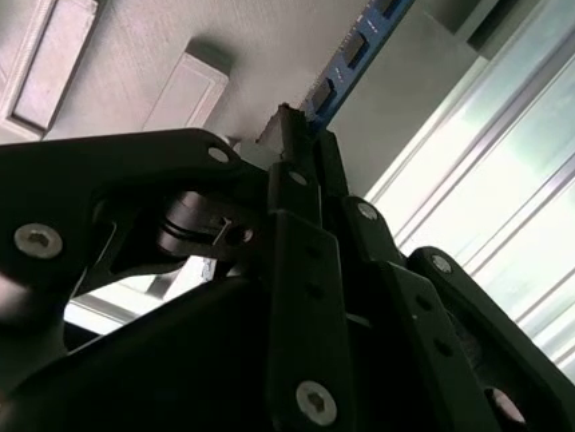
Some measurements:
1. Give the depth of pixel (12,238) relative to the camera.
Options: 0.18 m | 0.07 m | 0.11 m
0.07 m
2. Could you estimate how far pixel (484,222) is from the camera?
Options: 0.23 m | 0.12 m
0.23 m
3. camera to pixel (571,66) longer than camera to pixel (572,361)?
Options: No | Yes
No
